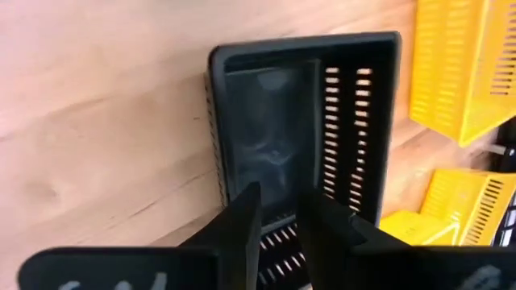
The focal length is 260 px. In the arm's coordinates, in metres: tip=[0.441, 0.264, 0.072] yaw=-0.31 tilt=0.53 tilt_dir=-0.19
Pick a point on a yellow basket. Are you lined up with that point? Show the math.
Yellow basket: pixel (463, 100)
Spot straight below the gripper: (215, 145)
Offset right in the image: about 0.196 m
Offset up in the image: about 0.023 m
Image right, in the arm's axes = (cos(yaw), sin(yaw)) = (cos(-0.31), sin(-0.31)) = (0.952, -0.305)
Image up, in the arm's axes = (-sin(yaw), cos(yaw)) = (0.305, 0.952)
Move = offset right * image right + offset up * image up = 0.196 * (0.952, -0.305) + 0.023 * (0.305, 0.952) = (0.194, -0.038) m
New position = tip + move = (0.441, 0.264) + (0.194, -0.038) = (0.635, 0.226) m
Distance to move = sqrt(0.194^2 + (-0.038)^2) = 0.198 m
Lined up (within 0.02 m)? 0.198 >= 0.02, so no
